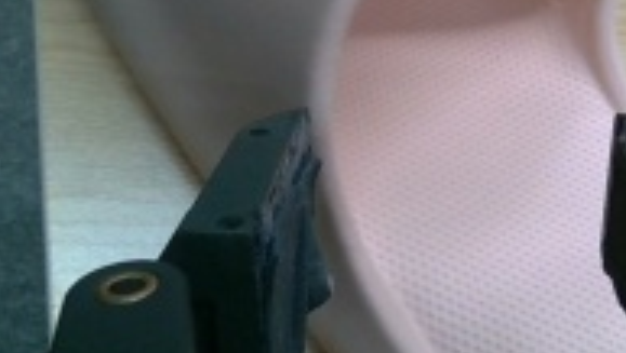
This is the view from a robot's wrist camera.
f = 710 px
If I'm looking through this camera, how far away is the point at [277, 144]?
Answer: That's 0.10 metres.
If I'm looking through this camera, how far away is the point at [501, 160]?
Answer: That's 0.18 metres.
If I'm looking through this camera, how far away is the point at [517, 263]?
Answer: That's 0.17 metres.
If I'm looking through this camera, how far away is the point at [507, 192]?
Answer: That's 0.17 metres.
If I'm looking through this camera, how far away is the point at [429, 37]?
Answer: That's 0.18 metres.
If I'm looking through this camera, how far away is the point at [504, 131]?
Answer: That's 0.18 metres.
